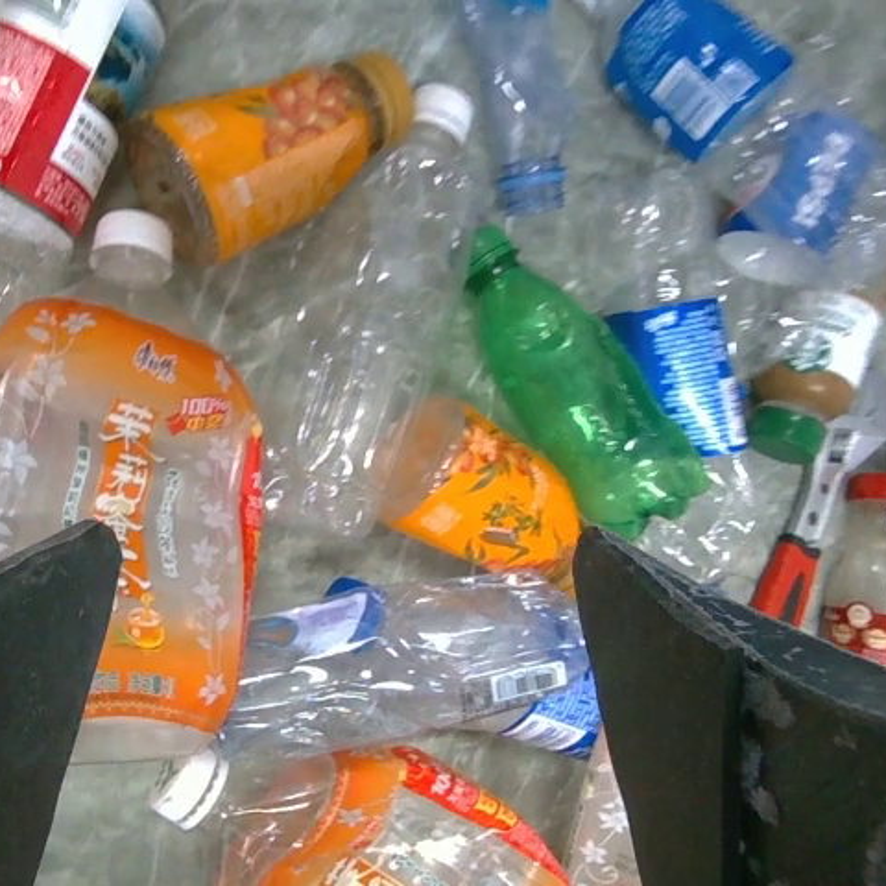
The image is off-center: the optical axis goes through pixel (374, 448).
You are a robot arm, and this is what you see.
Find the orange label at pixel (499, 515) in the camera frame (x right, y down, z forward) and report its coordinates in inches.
(2.1, 1.1, 13.2)

